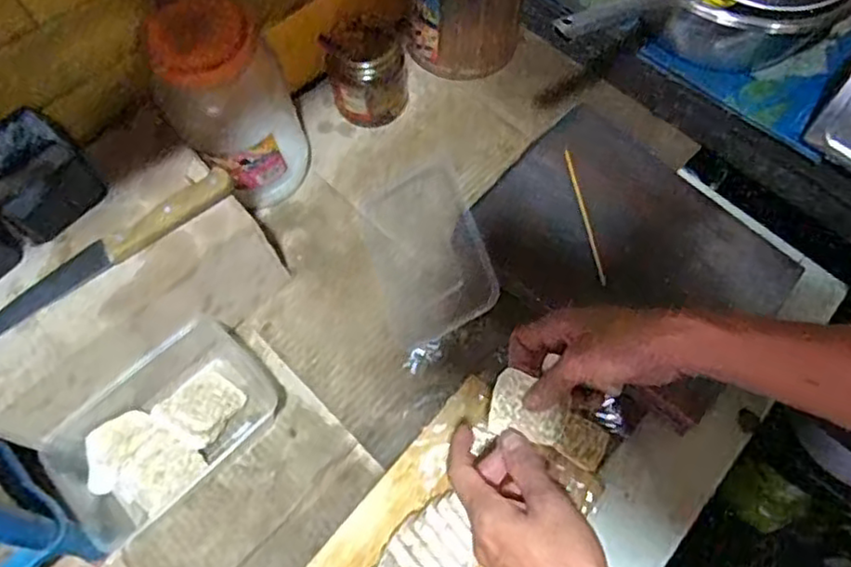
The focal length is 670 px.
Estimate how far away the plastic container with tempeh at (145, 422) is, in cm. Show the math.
Edge pixels: (67, 507), (252, 354)
Real span ≈ 21.6 cm
Span in pixels = sqrt((252 - 67)^2 + (507 - 354)^2) = 240 px
Depth = focal length * real span / span in pixels = 670 * 21.6 / 240 = 60.3 cm
